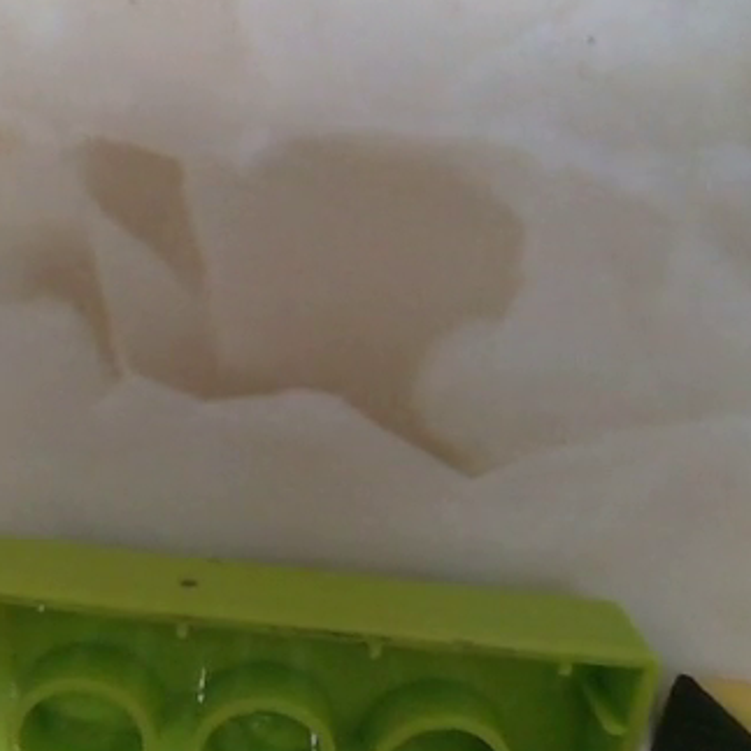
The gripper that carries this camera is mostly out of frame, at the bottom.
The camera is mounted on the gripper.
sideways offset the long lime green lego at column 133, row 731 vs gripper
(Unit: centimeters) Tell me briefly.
From here, 1.4 cm left.
